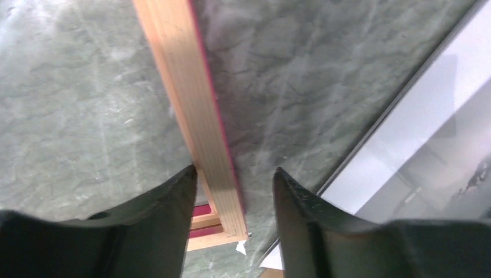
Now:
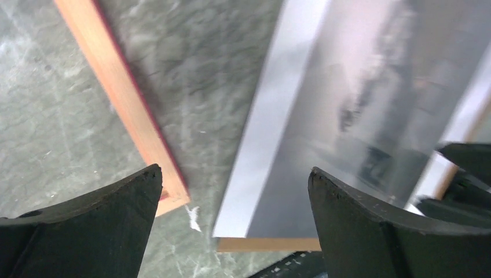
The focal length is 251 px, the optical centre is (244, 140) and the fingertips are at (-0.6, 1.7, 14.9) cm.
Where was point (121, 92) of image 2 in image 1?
[187, 92]
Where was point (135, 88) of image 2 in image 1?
[209, 89]
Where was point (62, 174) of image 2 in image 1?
[96, 179]
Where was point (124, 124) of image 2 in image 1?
[184, 134]
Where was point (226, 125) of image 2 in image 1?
[318, 153]
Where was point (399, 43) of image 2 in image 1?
out of view
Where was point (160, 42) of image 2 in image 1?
[263, 25]
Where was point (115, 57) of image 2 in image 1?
[190, 37]
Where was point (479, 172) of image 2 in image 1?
out of view
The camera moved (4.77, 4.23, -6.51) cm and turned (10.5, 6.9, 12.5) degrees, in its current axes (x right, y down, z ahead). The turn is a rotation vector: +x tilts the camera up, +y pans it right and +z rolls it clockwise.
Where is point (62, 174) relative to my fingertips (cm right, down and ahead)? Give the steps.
Same point in image 1: (96, 179)
Lens distortion: small
With the camera's turn undone = (96, 179) rotated by (-10.5, -6.9, -12.5) degrees = (60, 274)
Shift in y = 274 - 174 = 100 px
Pixels from centre = 274 - 140 = 134 px
Depth = (focal length * move down - pixels from centre * move ahead) / shift = (251 * 4.23 - 134 * (-6.51)) / 100 = (1061.73 - (-872.34)) / 100 = 1934.07 / 100 = 19.3 cm
Right of the camera ~ -14.2 cm
Down from the camera ~ 2.6 cm
From the fingertips = (right, down, depth) - fingertips = (-14.2, 2.6, 19.3) - (-0.6, 1.7, 14.9) = (-13.6, 0.9, 4.4) cm
If I closed now, would that point be between the fingertips? no
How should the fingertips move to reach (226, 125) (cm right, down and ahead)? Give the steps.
Same point in image 1: (318, 153)
Lens distortion: small
With the camera's turn undone = (318, 153) rotated by (-10.5, -6.9, -12.5) degrees = (293, 186)
Shift in x = 293 - 226 = 67 px
Pixels from centre = 293 - 244 = 49 px
Depth = (focal length * move right - pixels from centre * move ahead) / shift = (251 * 4.77 - 49 * (-6.51)) / 67 = (1197.27 - (-318.99)) / 67 = 1516.26 / 67 = 22.6 cm
Right of the camera = (x - centre x) * depth / focal length = (226 - 244) * 22.6 / 251 = -1.6 cm
Down from the camera = (y - centre y) * depth / focal length = (125 - 140) * 22.6 / 251 = -1.4 cm
From the fingertips = (right, down, depth) - fingertips = (-1.6, -1.4, 22.6) - (-0.6, 1.7, 14.9) = (-1.0, -3.1, 7.7) cm
If I closed now, would that point be between the fingertips? no
